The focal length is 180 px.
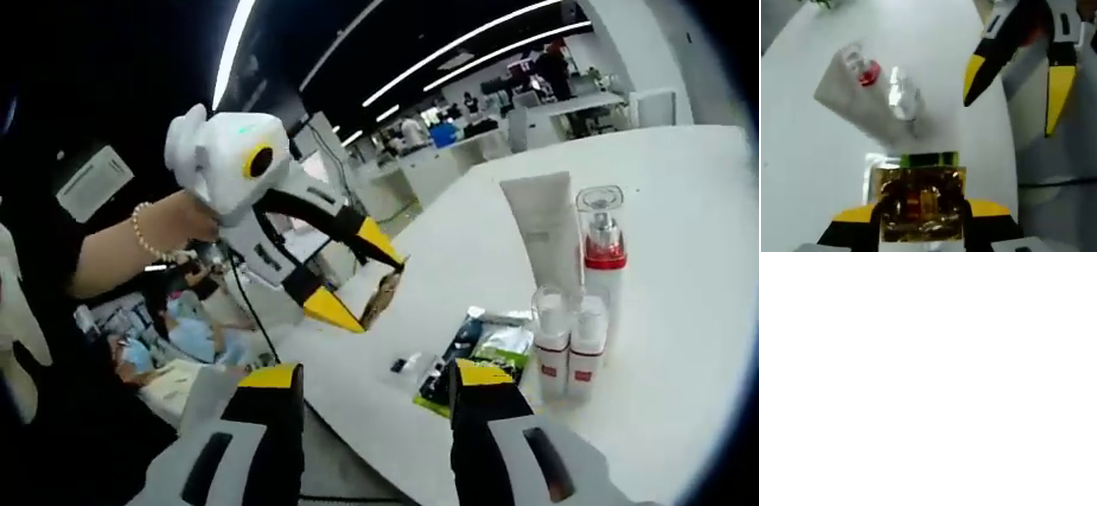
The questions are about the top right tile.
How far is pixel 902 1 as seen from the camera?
556 mm

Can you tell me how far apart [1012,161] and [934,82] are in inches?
8.37

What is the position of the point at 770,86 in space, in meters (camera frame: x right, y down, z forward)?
(-0.626, -0.155, 0.499)

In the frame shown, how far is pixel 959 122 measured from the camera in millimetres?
312

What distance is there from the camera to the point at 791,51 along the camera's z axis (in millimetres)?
576

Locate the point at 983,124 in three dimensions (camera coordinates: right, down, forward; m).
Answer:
(0.094, -0.003, 0.304)

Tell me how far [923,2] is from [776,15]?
114.68 inches

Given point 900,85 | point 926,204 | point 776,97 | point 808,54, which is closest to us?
point 926,204

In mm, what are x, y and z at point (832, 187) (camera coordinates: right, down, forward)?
(-181, 119, 296)

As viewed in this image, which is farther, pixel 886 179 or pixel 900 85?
pixel 900 85

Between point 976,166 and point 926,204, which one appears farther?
point 976,166

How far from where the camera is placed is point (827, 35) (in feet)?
1.802

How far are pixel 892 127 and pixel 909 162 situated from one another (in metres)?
0.063

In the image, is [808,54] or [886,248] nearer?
[886,248]

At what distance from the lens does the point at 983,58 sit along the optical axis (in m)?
0.159

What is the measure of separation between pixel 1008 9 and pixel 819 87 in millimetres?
203

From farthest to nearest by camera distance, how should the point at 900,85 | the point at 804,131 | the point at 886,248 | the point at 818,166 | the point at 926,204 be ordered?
the point at 804,131, the point at 818,166, the point at 886,248, the point at 900,85, the point at 926,204

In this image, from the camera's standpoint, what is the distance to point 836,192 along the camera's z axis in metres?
0.291

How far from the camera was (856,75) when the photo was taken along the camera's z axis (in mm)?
201

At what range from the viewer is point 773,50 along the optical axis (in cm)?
66.8

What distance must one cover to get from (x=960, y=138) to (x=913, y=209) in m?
0.197

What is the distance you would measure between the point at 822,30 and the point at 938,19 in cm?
49.6

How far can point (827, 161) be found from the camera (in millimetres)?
321
